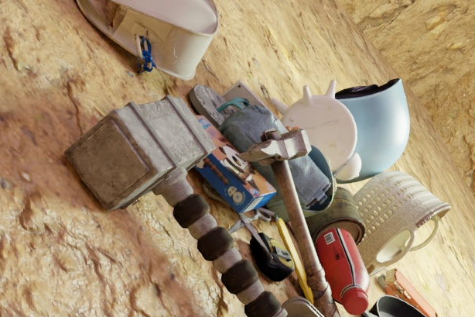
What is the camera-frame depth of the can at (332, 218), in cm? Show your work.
Edge pixels: (305, 217), (360, 217)
Physical size across the view: about 8.9 cm
Apparent size = 360 - 305 = 55 px
Focal length: about 710 px
Depth = focal length * physical size / apparent size = 710 * 8.9 / 55 = 114.9 cm
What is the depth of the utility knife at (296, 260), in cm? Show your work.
Edge pixels: (279, 217), (312, 302)
Physical size across the view: about 12.9 cm
Apparent size = sqrt((312 - 279)^2 + (302 - 217)^2) = 91 px
Depth = focal length * physical size / apparent size = 710 * 12.9 / 91 = 100.6 cm
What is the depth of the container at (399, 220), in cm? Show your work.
Edge pixels: (359, 250), (449, 205)
Physical size across the view: about 18.9 cm
Apparent size = sqrt((449 - 359)^2 + (250 - 205)^2) = 101 px
Depth = focal length * physical size / apparent size = 710 * 18.9 / 101 = 132.9 cm
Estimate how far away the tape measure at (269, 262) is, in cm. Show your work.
Edge pixels: (249, 241), (289, 275)
Physical size across the view: about 7.0 cm
Apparent size = sqrt((289 - 249)^2 + (275 - 241)^2) = 52 px
Depth = focal length * physical size / apparent size = 710 * 7.0 / 52 = 95.6 cm
